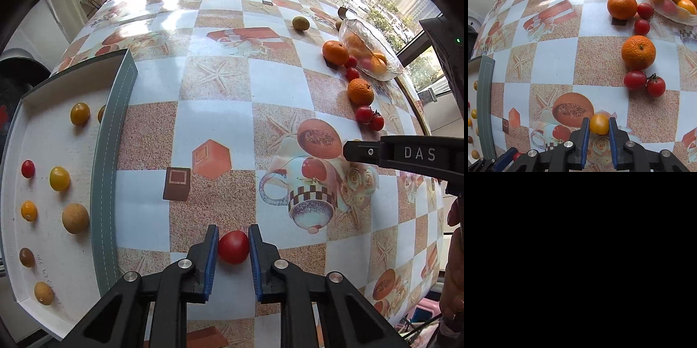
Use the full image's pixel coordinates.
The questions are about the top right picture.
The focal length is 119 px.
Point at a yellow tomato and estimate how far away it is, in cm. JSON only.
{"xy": [599, 124], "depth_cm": 11.0}
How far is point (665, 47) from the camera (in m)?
0.127
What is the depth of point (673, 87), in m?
0.123
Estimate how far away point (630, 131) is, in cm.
12.7
